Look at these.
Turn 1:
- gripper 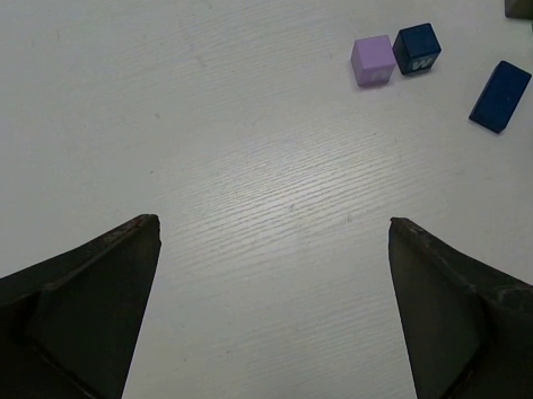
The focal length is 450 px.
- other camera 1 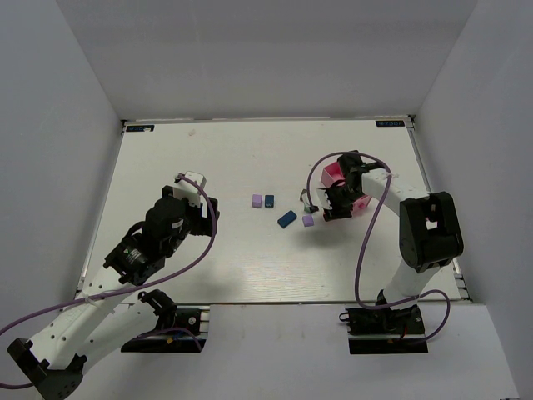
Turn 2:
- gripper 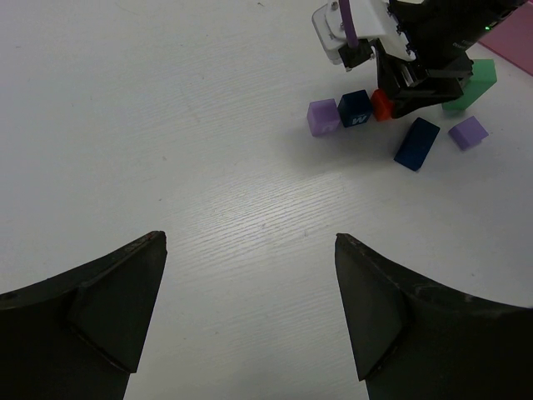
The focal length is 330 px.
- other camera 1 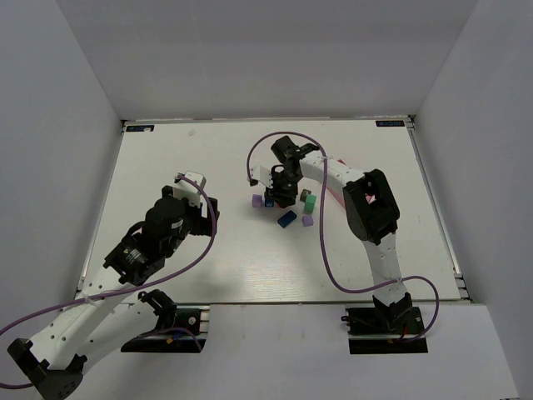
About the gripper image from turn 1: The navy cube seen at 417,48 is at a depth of 37 cm.
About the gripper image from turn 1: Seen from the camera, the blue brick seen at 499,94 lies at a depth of 37 cm.
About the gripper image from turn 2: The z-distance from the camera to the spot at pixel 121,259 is 11 cm.
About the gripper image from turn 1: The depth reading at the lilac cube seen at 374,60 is 36 cm.
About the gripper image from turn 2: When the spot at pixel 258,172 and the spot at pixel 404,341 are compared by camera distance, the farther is the spot at pixel 258,172.
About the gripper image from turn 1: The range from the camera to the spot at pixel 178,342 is 36 cm.
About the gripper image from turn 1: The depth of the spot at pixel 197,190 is 38 cm.
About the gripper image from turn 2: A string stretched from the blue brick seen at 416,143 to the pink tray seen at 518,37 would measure 19 cm.
